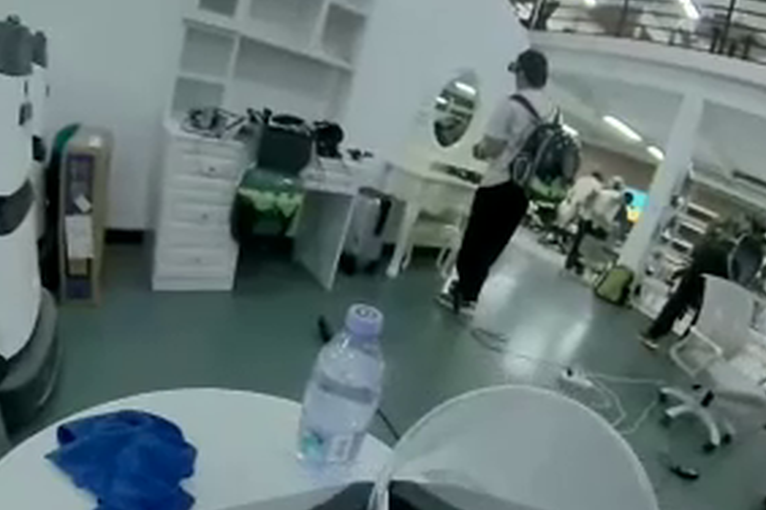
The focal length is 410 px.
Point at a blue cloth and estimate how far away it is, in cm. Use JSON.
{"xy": [134, 459], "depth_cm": 31.1}
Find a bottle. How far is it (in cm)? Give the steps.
Pixel: (343, 386)
Edge pixels: (311, 378), (380, 396)
Apparent span = √((380 - 311)² + (396 - 378)²) = 71 px
True span ≈ 6.3 cm
Distance from the camera = focal length × true span / apparent span = 410 × 6.3 / 71 = 36.4 cm
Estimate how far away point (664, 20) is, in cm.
391.4
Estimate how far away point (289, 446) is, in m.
0.435
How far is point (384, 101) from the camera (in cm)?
257.7
